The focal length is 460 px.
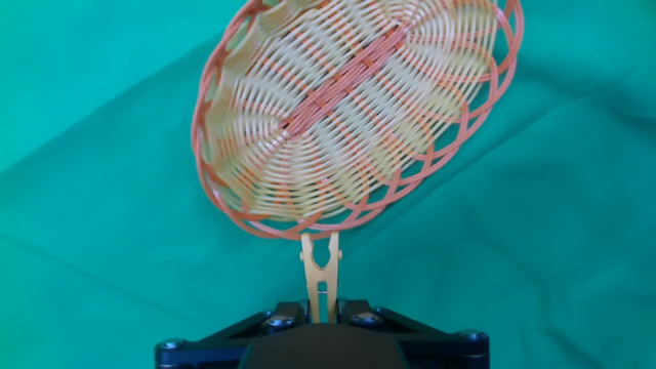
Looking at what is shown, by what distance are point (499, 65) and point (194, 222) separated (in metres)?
0.22

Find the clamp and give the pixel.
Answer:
(319, 272)

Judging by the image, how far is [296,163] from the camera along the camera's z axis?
0.965 ft

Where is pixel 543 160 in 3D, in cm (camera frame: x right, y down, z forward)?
(16.9, -1.6, 36.9)

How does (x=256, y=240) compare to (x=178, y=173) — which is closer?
(x=178, y=173)

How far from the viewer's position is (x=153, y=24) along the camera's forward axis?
0.25 metres

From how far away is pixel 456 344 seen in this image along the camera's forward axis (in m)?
0.12

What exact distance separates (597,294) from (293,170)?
33.1 cm

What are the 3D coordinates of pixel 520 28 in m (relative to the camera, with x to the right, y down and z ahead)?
(0.113, -0.092, 0.280)

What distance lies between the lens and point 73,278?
0.923ft

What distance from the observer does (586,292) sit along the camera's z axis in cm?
43.4

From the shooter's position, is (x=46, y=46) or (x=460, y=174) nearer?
(x=46, y=46)

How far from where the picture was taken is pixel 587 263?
1.386 ft

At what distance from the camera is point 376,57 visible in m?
0.29

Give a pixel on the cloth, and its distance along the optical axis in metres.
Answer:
(103, 154), 0.266 metres

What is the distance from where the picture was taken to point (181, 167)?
28.3cm

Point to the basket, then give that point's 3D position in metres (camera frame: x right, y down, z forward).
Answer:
(349,103), at (0.011, -0.050, 0.297)

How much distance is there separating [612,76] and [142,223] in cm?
36.2

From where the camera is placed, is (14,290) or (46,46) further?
(14,290)

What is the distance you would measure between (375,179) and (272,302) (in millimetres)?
116
